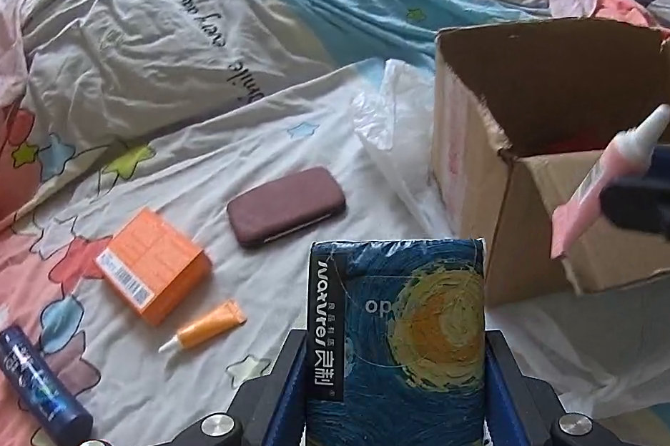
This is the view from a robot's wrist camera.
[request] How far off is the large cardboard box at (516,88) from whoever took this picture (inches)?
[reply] Close to 14.6 in.
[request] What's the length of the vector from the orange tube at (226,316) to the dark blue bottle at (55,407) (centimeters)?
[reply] I'd say 16.4 cm.
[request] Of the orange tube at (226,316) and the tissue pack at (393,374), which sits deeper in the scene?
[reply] It would be the orange tube.
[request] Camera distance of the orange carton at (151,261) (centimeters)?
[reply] Around 32.9 cm.
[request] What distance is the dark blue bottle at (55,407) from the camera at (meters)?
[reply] Depth: 0.239 m.
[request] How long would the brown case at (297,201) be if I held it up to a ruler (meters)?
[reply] 0.104 m end to end.
